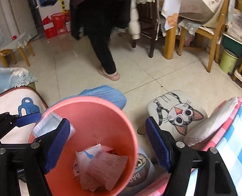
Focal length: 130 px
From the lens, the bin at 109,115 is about 26.4 centimetres away.
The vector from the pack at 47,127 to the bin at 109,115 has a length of 13.0 centimetres.
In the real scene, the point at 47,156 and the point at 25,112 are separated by 50.0 centimetres, point to point.
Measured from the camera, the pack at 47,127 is 21.1 centimetres away.
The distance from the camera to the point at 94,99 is 26.3 centimetres.
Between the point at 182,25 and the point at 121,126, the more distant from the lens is the point at 182,25.
